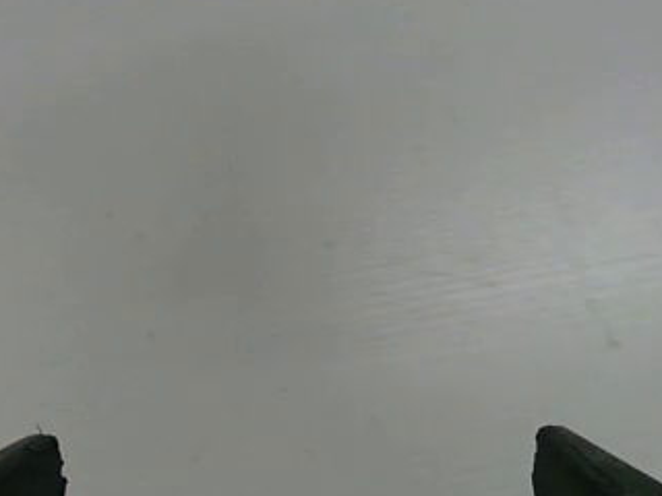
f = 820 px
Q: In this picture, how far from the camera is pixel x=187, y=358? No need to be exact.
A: 35cm.
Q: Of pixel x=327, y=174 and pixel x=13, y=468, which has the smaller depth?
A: Pixel x=13, y=468.
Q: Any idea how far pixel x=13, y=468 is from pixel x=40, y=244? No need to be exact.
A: 27cm.
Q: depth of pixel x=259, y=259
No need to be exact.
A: 36cm.
